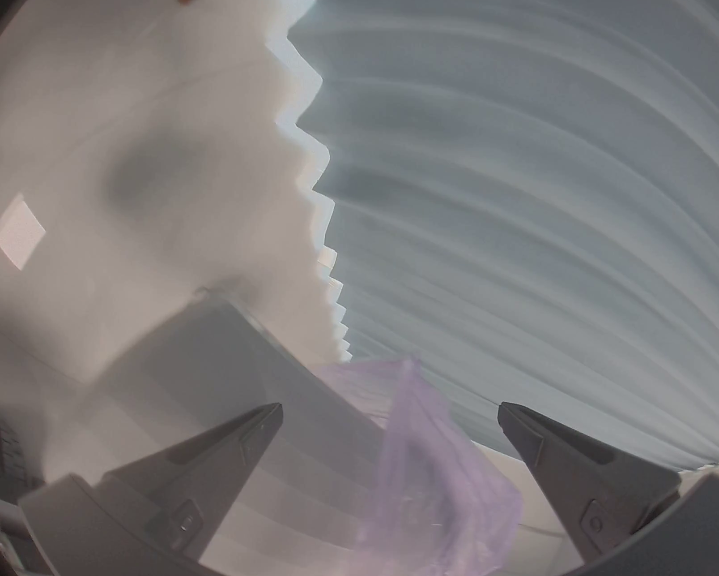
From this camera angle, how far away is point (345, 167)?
0.632 meters

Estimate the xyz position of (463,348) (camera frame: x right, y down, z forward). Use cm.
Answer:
(39.7, 23.2, 81.8)

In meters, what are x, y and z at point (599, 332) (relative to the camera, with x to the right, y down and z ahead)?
(0.634, 0.115, 0.419)

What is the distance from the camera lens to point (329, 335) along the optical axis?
4.222 ft

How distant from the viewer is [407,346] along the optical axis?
1.072 metres

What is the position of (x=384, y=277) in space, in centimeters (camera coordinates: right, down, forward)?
(8.6, -3.6, 79.5)

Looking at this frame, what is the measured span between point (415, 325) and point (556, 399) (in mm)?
673

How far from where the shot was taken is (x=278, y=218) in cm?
64.9

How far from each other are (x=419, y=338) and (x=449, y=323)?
223mm

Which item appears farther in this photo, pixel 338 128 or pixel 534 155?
pixel 338 128

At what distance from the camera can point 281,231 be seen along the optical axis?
0.682 meters

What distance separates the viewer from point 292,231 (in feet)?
2.355

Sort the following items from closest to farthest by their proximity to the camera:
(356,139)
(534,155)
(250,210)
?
(534,155), (356,139), (250,210)

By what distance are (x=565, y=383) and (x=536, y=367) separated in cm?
14.1

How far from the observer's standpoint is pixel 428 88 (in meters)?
0.356

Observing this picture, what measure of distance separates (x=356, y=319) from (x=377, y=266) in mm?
486

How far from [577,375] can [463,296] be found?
0.501 m

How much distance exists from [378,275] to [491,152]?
53.1 cm

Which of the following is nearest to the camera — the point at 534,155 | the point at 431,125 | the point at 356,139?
the point at 534,155

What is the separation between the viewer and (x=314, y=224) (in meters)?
0.792

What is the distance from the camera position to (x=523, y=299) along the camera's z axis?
531 mm

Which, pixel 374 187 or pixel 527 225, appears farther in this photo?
pixel 374 187

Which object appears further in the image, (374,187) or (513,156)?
(374,187)
